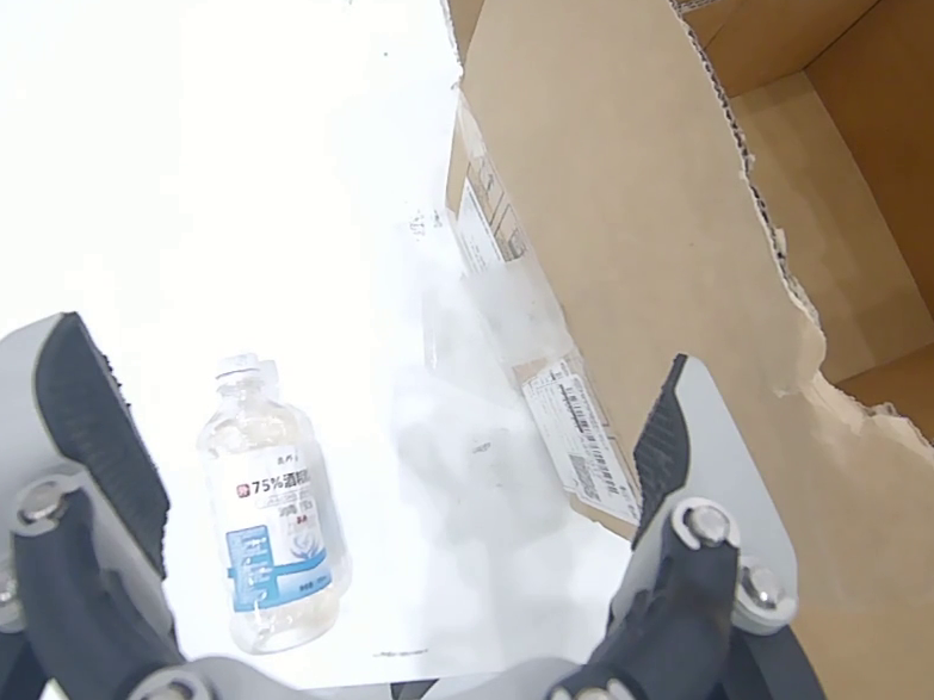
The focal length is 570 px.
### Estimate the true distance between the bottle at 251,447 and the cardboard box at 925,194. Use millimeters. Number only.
483

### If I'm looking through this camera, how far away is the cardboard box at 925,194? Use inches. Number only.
14.6

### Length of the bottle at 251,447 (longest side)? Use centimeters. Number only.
17.7

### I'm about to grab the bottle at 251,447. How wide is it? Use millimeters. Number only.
61

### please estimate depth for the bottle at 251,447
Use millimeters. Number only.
346

